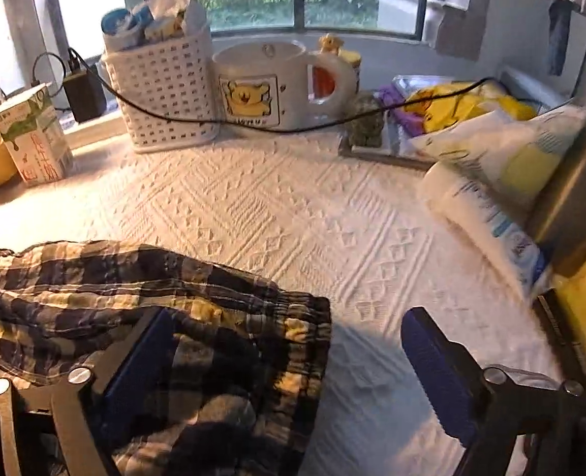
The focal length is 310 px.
### Compared with the spot at (526,93), is the spot at (435,430) closer to the camera? Return JSON.
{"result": true}

### Compared with the spot at (59,317), is the spot at (415,55) closer to the camera? Return JSON.
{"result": false}

### Compared with the spot at (228,32), is the spot at (184,444) closer to the camera? Return JSON.
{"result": true}

### Depth reading at the spot at (154,347) in centimeters? Return JSON.
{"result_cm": 8.9}

